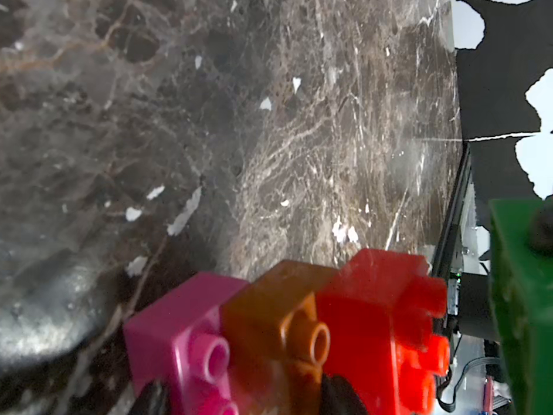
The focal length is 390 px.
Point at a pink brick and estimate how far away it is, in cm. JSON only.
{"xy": [177, 348], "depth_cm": 9.1}
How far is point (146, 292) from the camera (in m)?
0.108
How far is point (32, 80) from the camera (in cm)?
8.4
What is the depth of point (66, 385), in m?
0.090
